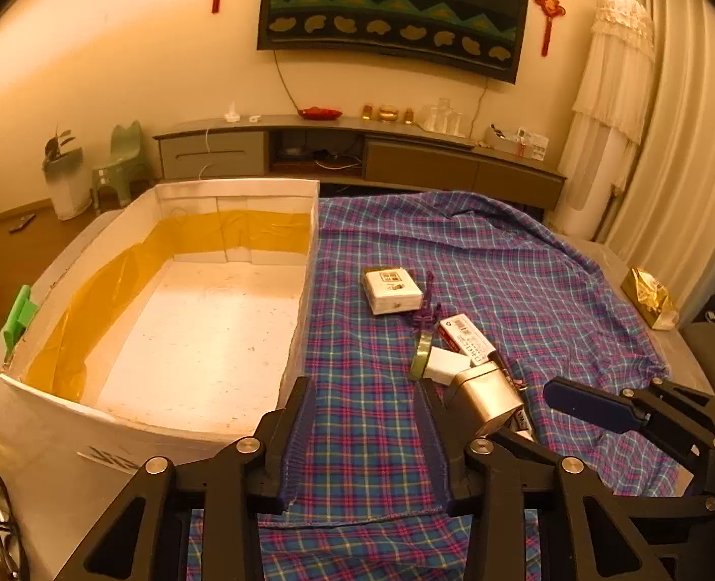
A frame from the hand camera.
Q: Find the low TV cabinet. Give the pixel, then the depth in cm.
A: (366,146), 140 cm
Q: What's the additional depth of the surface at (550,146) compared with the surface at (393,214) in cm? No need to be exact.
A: about 114 cm
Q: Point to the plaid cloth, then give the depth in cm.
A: (366,365), 30 cm
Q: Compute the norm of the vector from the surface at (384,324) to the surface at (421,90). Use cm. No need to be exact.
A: about 170 cm
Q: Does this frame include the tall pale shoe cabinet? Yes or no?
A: no
